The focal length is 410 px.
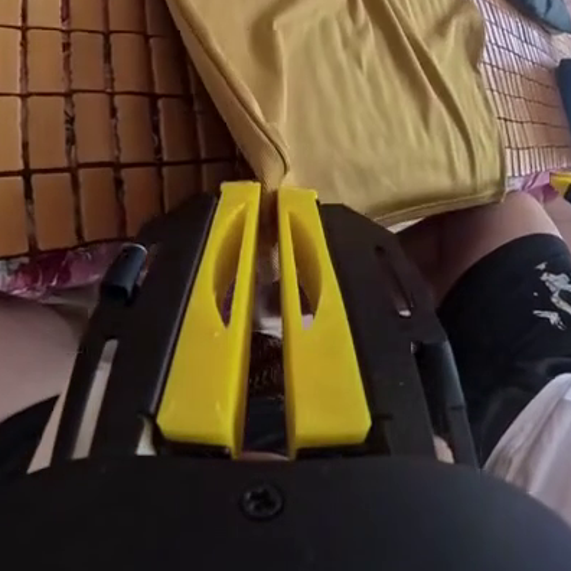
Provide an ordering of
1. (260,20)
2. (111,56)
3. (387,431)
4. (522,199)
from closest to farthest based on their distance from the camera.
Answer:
(387,431) < (111,56) < (260,20) < (522,199)

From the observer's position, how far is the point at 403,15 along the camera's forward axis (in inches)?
13.70

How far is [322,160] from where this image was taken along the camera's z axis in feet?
0.932

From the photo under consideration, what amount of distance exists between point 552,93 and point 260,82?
0.721m

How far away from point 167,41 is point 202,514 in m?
0.246

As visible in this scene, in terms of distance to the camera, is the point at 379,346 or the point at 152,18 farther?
the point at 152,18

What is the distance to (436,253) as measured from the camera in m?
0.577

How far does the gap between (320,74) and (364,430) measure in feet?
0.924

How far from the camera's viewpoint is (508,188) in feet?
1.712

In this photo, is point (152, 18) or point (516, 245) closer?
point (152, 18)

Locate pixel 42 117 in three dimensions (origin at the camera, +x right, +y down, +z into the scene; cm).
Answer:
(-12.6, -8.0, 17.4)

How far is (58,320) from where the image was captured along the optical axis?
0.781 feet

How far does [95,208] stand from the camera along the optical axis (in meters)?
0.199

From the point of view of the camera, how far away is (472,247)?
51.9cm

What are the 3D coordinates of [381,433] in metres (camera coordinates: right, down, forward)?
(0.016, 0.026, 0.068)

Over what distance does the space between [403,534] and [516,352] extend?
40.1 centimetres

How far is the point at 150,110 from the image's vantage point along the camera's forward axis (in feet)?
0.686

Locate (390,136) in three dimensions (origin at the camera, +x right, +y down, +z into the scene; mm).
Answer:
(92, -126, 328)

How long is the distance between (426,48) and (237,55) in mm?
247

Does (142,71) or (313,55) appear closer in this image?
(142,71)

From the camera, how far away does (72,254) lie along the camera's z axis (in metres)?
0.209

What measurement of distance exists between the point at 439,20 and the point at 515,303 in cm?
34.2

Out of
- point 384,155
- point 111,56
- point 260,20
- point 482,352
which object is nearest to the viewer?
point 111,56
